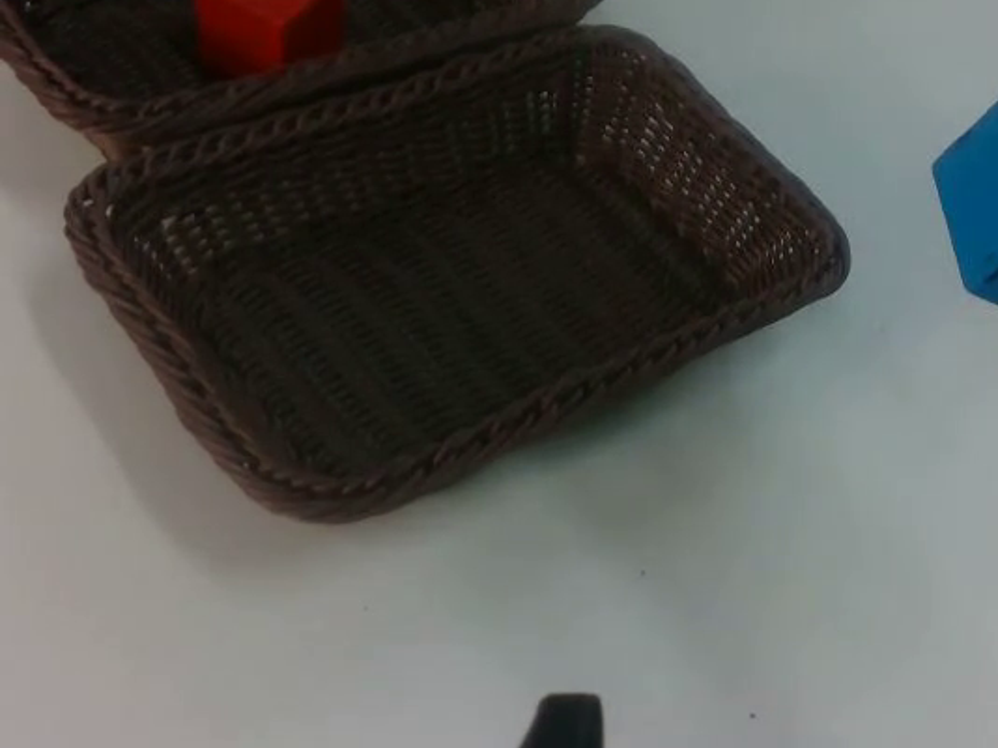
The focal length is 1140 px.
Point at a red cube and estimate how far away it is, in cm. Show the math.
Pixel: (255, 28)
Endpoints: (199, 31), (342, 31)
Span in the image = 342 - 199 = 143 px
Real span: about 6.7 cm
Distance = focal length * real span / span in the image = 1140 * 6.7 / 143 = 53.4 cm
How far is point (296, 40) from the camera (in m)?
0.541
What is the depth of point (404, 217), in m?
0.542
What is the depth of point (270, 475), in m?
0.387
